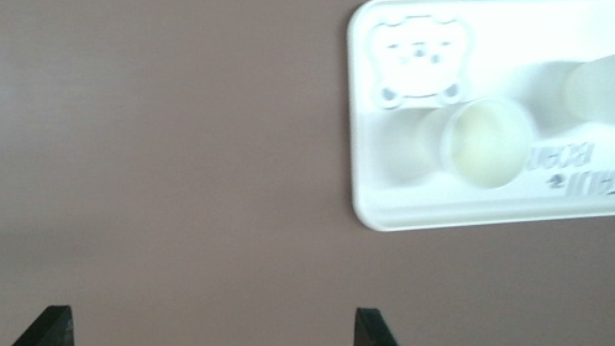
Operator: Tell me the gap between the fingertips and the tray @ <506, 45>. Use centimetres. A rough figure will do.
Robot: 43 cm
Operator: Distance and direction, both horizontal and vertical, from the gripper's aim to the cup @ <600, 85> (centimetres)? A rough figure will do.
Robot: 32 cm right, 10 cm up
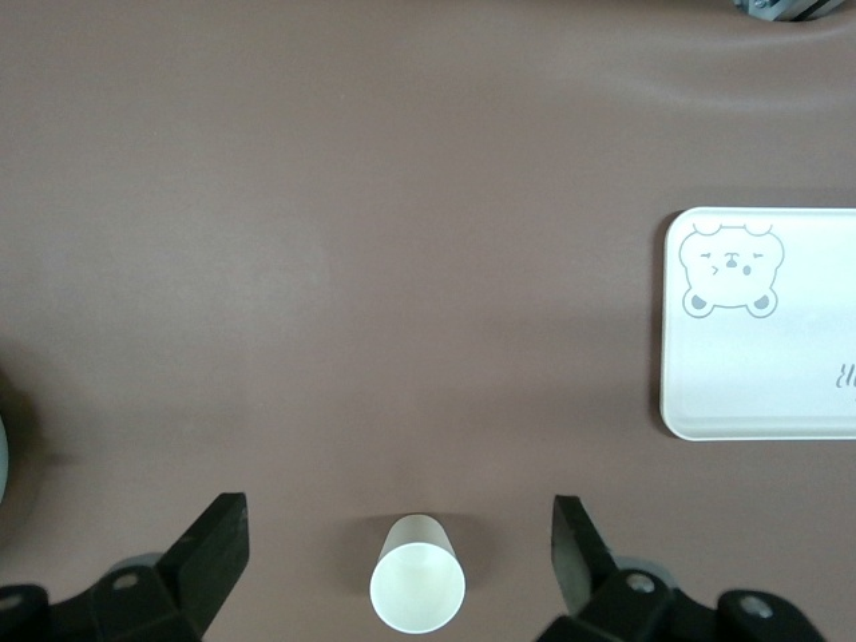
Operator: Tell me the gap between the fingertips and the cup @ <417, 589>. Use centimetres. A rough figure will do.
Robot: 31 cm
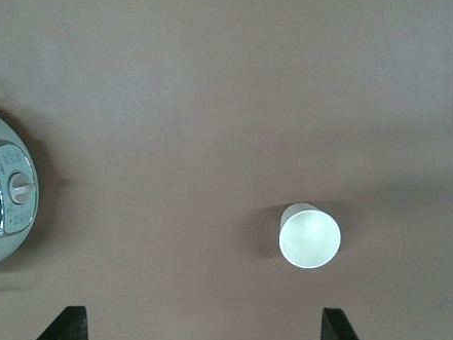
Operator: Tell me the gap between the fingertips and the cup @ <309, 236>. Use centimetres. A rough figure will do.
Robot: 36 cm
